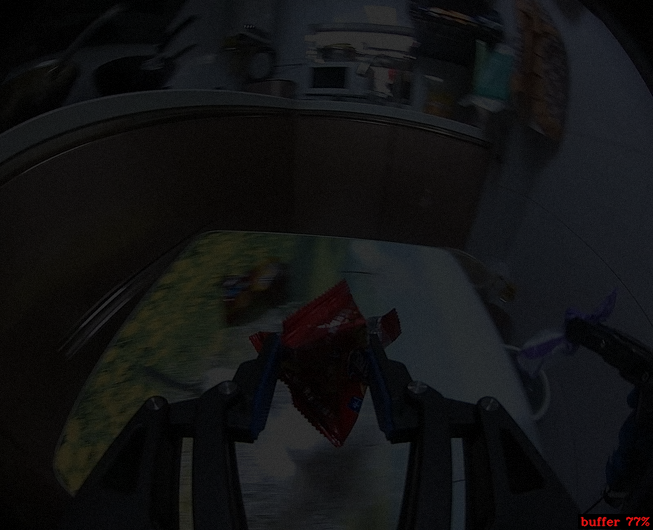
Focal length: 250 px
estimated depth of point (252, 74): 1.154 meters.
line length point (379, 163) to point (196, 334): 1.015 meters.
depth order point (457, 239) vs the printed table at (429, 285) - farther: Point (457, 239).
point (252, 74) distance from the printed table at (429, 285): 1.600 meters.
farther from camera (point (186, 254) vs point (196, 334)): Point (186, 254).
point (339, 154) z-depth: 1.052 meters.
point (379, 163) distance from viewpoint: 1.023 meters.
